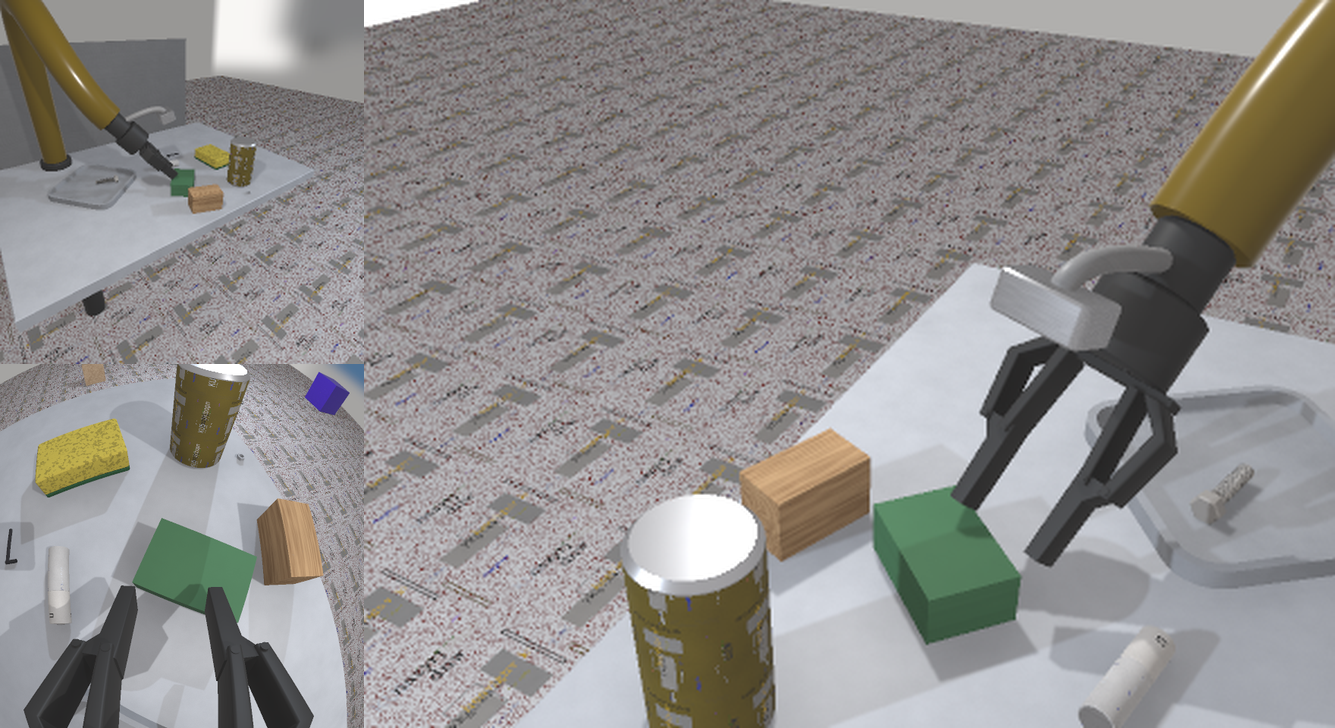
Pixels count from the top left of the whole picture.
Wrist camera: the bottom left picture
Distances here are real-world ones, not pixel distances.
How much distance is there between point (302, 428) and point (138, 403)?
6.885 feet

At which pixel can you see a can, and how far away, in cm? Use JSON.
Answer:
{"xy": [205, 411], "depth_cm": 14.2}

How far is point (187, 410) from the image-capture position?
14.7 cm

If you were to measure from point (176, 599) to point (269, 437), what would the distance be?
1707mm

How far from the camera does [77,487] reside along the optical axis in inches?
7.69

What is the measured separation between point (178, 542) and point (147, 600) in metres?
0.06

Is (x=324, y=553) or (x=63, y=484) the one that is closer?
(x=63, y=484)

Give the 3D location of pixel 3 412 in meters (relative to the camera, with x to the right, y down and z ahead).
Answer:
(-2.127, -1.658, 1.240)

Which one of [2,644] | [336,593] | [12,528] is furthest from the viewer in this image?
[336,593]

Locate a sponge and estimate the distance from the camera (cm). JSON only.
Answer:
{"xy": [80, 457], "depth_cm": 17.0}

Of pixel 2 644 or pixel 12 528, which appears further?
pixel 12 528

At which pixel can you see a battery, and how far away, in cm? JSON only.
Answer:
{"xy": [58, 585], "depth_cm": 14.2}

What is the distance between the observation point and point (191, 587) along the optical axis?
0.14 metres

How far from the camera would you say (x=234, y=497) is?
0.703ft

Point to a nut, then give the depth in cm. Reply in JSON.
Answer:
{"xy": [240, 456], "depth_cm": 23.8}

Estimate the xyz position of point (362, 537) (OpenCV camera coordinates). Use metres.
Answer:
(1.557, -0.073, 1.175)

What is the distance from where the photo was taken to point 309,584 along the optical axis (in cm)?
19.2

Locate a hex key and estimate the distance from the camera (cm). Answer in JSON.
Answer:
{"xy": [8, 549], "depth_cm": 15.8}

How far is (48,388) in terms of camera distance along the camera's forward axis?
1399 mm

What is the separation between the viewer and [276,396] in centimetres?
172.3

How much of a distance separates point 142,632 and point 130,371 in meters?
2.59

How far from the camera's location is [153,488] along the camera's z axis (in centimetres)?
20.5

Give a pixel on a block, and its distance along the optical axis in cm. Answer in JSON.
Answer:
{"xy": [193, 568], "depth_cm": 14.6}
